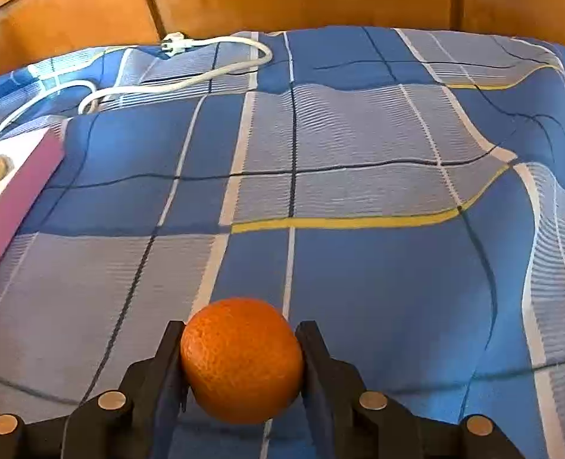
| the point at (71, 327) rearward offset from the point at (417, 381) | 3.4 cm |
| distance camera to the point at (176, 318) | 16.1 cm |
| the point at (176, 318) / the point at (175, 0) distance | 40.9 cm |
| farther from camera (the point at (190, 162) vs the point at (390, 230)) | The point at (190, 162) |
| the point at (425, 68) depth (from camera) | 30.5 cm |
